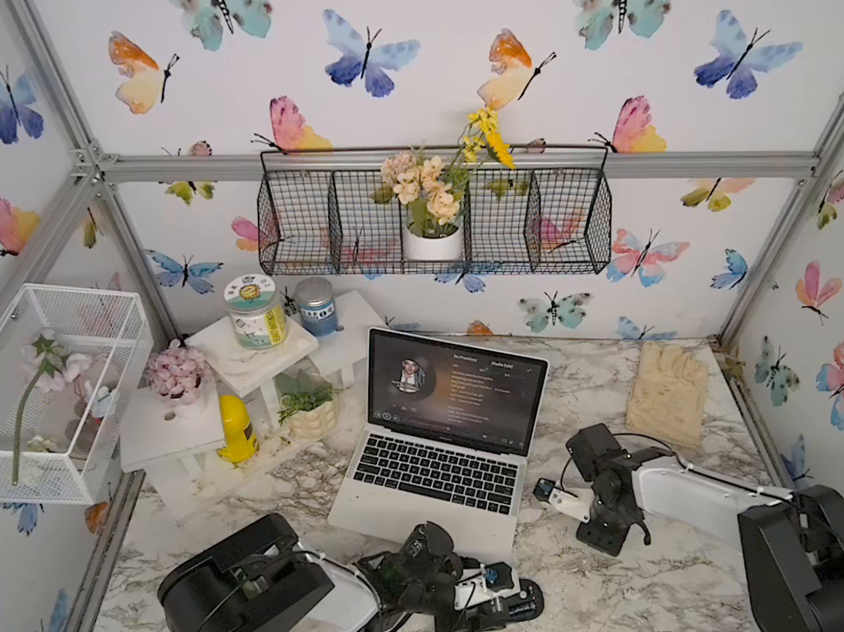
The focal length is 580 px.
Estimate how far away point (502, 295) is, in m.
1.210
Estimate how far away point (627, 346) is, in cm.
123.1
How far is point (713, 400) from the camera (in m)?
1.137
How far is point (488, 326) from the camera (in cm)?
125.2
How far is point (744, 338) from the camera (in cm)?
122.0
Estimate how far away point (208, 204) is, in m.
1.028
